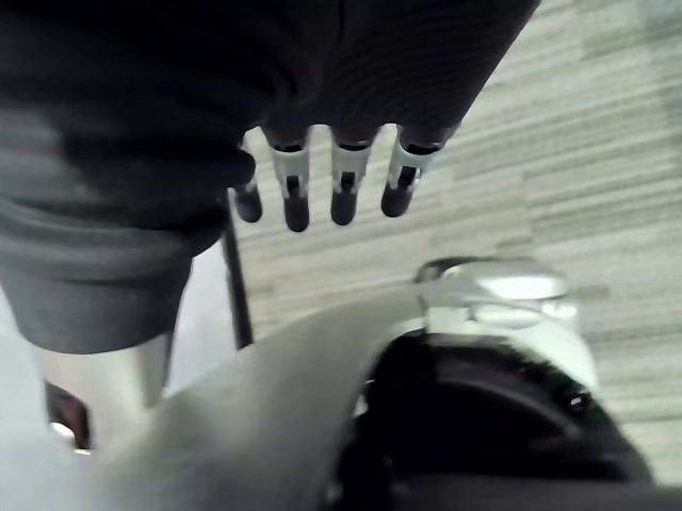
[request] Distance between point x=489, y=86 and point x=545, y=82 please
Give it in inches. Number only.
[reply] 3.0
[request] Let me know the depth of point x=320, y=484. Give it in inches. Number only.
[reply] 3.5
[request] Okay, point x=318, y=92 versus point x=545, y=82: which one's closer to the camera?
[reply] point x=318, y=92
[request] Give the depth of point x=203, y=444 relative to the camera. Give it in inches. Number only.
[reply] 3.2
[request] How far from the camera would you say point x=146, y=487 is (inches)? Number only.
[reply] 3.2
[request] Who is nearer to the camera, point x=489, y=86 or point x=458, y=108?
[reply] point x=458, y=108
